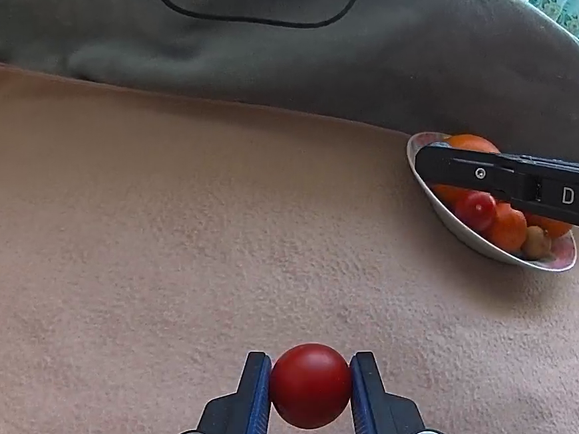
How far should the jaws open to grab the small red tomato at (309, 388)?
A) 1.8 in
B) 1.0 in
B
Seen from the camera, which is farther off, the plate at (564, 250) or the small red tomato at (309, 388)?
A) the small red tomato
B) the plate
B
Estimate how far from the lens the grey blanket at (435, 46) is.
A) 2.8 in
B) 1.4 in
C) 11.7 in
D) 5.8 in
C
